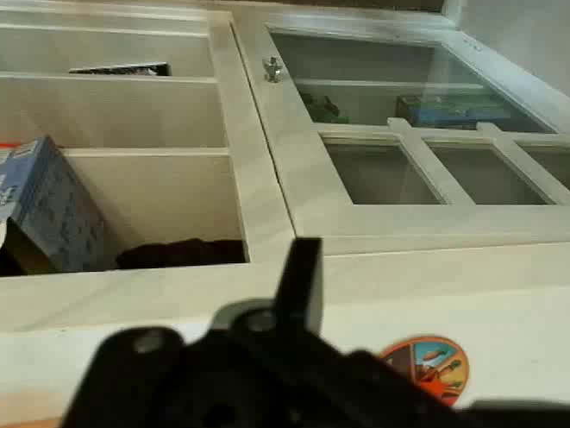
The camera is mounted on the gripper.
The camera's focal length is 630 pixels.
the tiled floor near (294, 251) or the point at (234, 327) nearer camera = No tiled floor visible
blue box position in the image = (51, 196)
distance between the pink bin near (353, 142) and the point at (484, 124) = Not in frame
